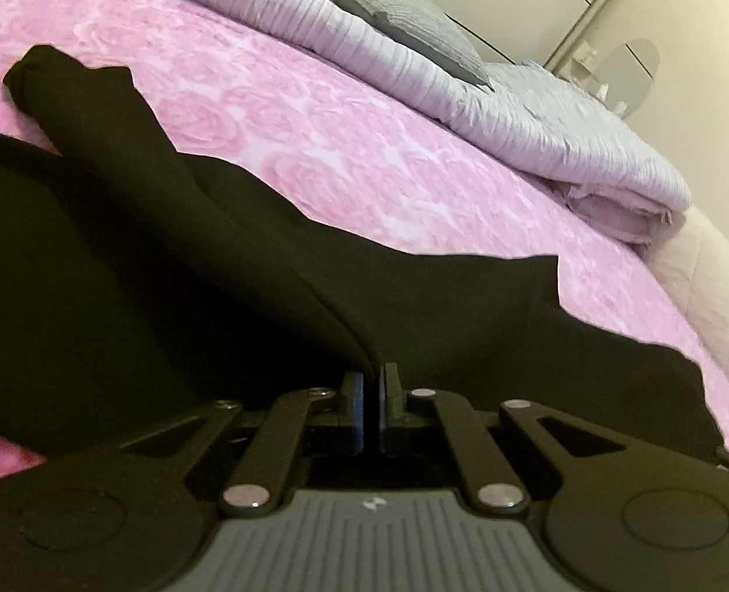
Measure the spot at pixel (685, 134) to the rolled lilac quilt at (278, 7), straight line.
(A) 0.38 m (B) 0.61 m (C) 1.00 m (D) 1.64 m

(D) 1.64 m

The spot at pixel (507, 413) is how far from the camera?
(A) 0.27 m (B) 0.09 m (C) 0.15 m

(B) 0.09 m

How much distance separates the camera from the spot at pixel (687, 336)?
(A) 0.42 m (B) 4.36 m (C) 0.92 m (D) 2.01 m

(C) 0.92 m

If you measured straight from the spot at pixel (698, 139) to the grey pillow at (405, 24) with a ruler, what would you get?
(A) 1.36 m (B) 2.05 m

(A) 1.36 m

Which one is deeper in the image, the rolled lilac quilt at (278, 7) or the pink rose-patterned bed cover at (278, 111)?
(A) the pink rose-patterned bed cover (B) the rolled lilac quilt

(B) the rolled lilac quilt

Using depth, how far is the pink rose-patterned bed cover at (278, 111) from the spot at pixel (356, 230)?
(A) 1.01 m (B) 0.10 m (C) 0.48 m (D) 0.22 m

(D) 0.22 m

